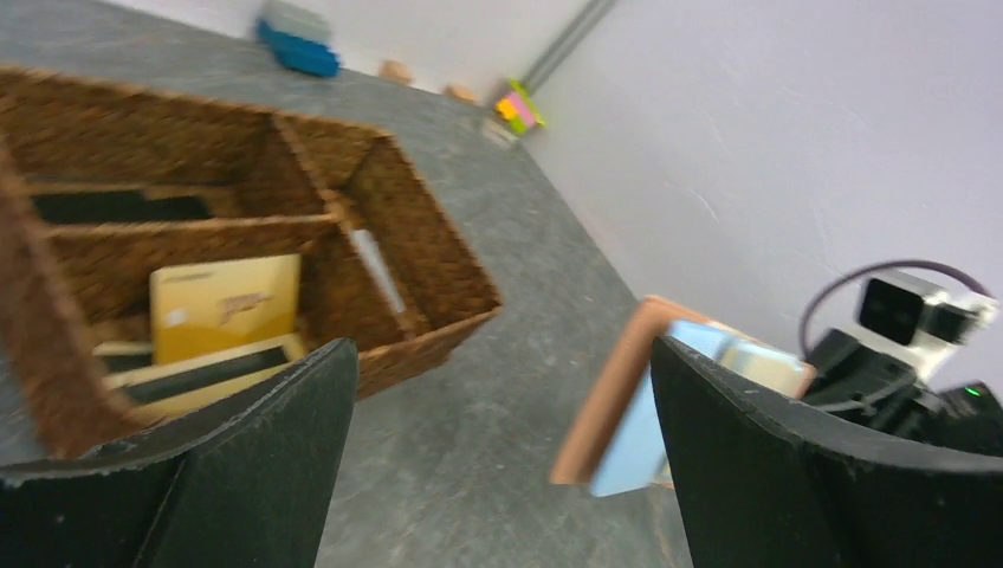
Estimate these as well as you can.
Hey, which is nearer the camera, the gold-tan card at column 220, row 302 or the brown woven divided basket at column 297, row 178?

The gold-tan card.

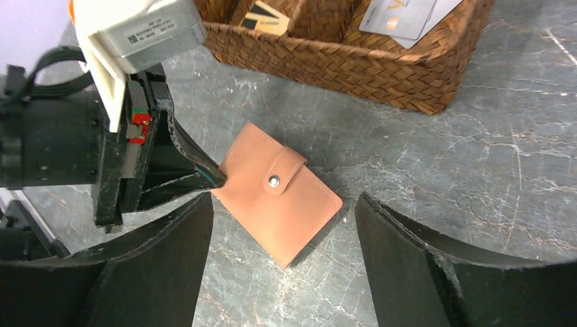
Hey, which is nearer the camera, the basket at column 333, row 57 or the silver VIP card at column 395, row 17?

The basket.

